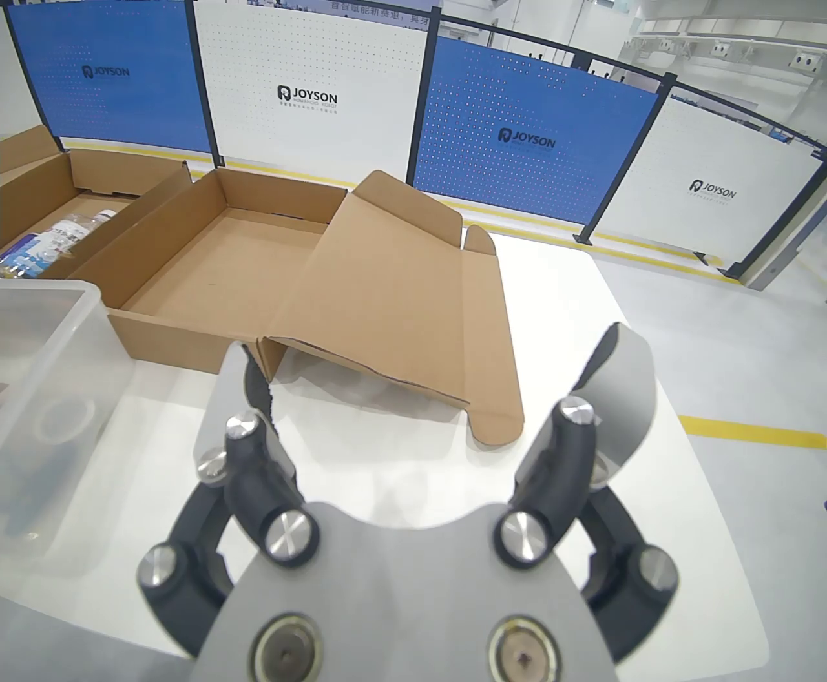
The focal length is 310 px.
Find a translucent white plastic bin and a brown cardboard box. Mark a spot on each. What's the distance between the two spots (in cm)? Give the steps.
Translucent white plastic bin: at (84, 363), depth ≈ 21.8 cm
Brown cardboard box: at (380, 290), depth ≈ 36.0 cm
Difference in the image plane ≈ 22.3 cm
Depth difference = 36.0 − 21.8 = 14.2 cm
Total distance = √(difference in the image plane² + depth difference²) = √(22.3² + 14.2²) = 26.4 cm
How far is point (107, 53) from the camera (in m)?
1.836
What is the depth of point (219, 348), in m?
0.272
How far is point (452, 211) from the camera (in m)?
0.507
